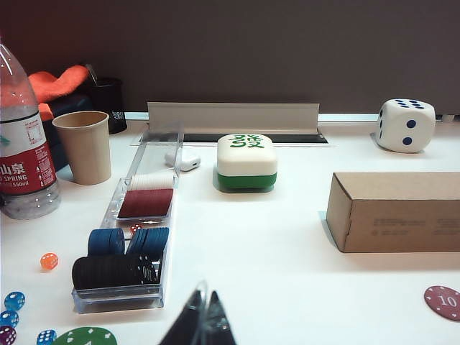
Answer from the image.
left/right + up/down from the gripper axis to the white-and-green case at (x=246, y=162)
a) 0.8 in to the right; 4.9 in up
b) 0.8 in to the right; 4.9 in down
b)
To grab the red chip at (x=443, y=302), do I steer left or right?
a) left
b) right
b)
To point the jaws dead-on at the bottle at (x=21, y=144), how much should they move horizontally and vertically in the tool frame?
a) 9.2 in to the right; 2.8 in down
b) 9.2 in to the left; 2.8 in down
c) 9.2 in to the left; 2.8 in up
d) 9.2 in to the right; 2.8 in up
b)
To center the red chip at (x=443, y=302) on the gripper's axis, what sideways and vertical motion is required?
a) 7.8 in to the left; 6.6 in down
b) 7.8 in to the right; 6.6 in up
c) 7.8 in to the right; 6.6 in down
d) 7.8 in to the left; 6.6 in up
c)
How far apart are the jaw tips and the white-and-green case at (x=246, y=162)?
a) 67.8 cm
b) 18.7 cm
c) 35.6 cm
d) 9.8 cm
c)
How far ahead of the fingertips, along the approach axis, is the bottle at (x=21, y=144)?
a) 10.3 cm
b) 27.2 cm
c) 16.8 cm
b)
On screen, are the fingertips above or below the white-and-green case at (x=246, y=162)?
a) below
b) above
a)
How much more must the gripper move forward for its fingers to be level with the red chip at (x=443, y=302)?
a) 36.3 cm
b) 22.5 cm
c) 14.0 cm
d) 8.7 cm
c)
